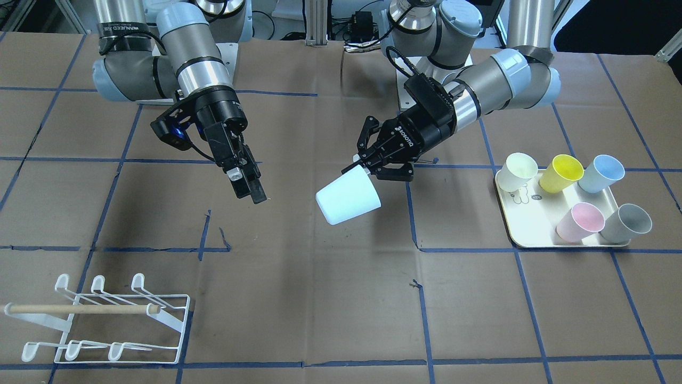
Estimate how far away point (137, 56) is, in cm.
64.1
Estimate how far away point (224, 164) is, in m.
0.498
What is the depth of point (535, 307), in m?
0.811
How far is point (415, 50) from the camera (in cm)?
96.4
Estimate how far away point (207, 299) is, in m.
0.790
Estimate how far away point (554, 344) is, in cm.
77.3
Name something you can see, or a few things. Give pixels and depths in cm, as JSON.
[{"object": "white wire cup rack", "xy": [82, 352], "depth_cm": 71.5}]
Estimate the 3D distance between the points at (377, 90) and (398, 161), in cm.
57.5
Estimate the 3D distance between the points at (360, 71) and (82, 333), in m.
0.948
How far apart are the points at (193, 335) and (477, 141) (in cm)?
85.6
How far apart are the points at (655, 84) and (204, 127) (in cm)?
138.6
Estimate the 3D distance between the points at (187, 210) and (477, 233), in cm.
69.9
